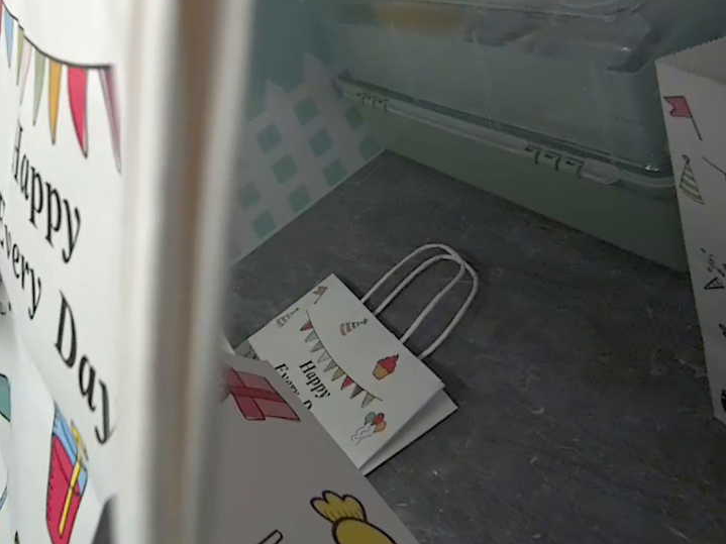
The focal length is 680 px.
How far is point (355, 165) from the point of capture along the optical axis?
97.7 centimetres

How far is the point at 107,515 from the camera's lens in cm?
8.4

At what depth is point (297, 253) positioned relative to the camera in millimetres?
842

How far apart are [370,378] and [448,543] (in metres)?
0.148

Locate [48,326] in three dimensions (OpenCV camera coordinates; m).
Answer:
(-0.061, 0.011, 0.125)

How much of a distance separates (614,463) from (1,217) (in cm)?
50.1

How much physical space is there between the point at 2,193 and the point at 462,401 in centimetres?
52.4

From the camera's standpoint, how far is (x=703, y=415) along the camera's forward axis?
579 millimetres

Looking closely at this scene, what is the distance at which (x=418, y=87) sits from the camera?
2.465 ft

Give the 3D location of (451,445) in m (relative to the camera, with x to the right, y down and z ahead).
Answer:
(0.060, 0.124, 0.613)

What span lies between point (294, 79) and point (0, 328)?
2.447 ft

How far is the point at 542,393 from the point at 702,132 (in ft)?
0.871

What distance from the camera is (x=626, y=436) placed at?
1.908 ft

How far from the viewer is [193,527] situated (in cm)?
7.7

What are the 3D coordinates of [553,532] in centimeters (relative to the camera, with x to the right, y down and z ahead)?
(11.5, 15.7, 54.8)

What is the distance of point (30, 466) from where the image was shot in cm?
14.8

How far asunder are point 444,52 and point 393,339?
10.11 inches

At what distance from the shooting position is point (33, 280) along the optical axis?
0.132 m
